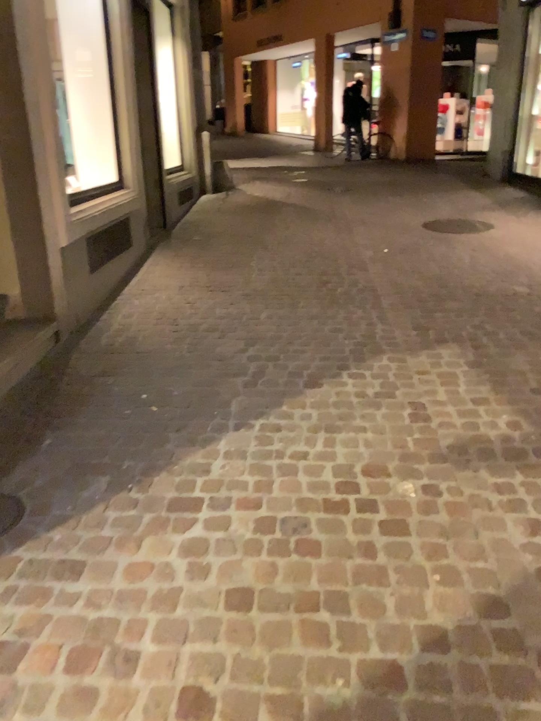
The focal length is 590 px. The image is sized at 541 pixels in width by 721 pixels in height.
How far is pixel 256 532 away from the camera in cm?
200

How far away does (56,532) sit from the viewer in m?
2.01

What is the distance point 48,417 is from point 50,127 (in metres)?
1.68

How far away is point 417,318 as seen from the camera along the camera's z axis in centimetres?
385

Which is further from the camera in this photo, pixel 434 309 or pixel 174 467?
pixel 434 309

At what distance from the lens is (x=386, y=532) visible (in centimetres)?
198

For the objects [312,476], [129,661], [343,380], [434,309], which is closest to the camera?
[129,661]

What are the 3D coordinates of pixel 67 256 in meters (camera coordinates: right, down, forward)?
(-1.21, -0.58, 3.56)

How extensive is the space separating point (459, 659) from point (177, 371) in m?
2.01

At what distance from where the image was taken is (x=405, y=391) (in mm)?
2912

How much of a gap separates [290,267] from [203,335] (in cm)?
160

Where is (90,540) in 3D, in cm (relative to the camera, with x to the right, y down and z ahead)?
(-59, 62, 197)

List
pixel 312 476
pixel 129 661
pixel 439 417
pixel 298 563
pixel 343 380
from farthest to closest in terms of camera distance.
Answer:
pixel 343 380, pixel 439 417, pixel 312 476, pixel 298 563, pixel 129 661

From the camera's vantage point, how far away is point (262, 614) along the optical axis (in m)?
1.67

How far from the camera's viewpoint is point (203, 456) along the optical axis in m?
2.42

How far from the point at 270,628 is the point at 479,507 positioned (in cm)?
90

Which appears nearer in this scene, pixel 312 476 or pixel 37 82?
pixel 312 476

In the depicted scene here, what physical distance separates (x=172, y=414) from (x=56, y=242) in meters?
1.33

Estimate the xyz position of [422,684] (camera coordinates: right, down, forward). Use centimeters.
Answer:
(38, 82, 147)

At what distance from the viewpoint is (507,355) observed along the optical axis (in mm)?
3273

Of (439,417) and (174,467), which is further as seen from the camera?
(439,417)

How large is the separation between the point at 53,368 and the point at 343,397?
1546mm

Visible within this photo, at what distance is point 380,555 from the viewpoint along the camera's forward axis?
6.17ft
